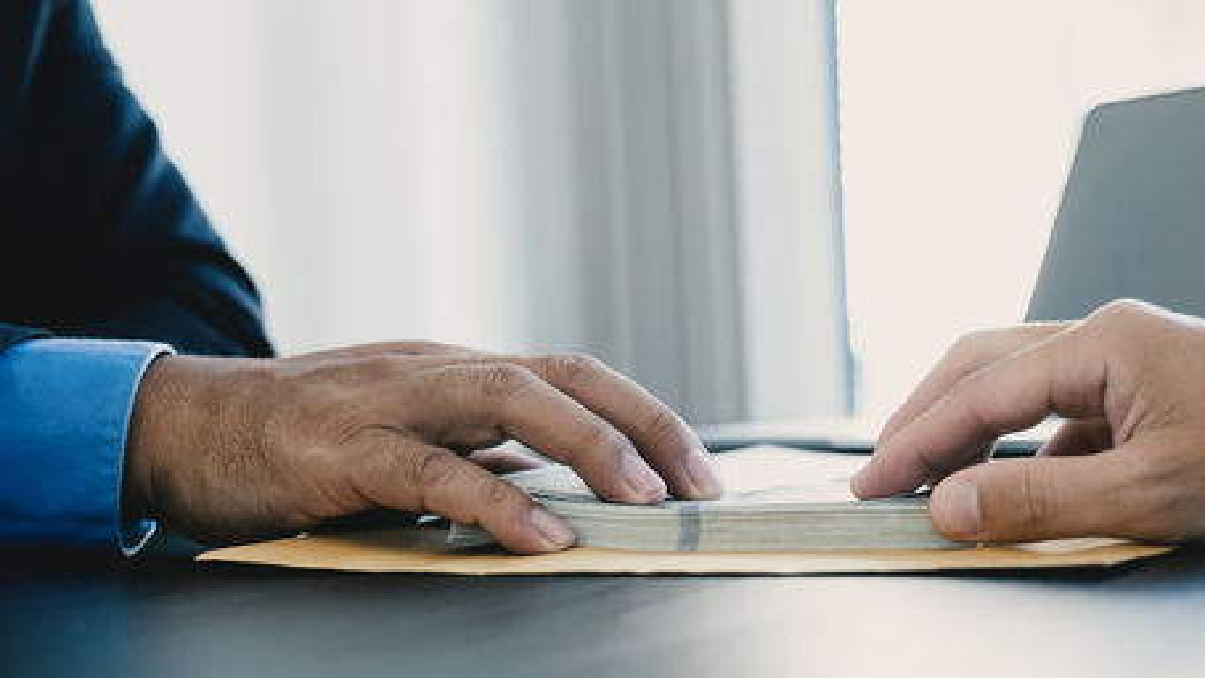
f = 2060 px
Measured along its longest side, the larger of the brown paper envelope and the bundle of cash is the brown paper envelope.
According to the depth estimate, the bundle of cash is five hundred sixty-seven millimetres from the camera.
